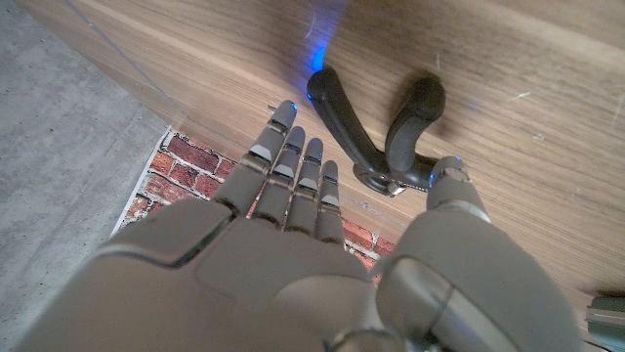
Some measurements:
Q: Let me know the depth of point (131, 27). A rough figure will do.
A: 23 centimeters
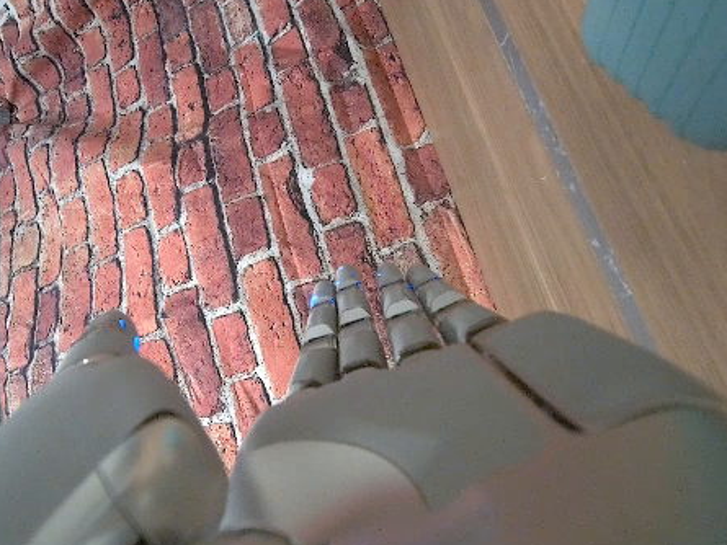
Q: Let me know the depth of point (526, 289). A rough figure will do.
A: 41 centimeters
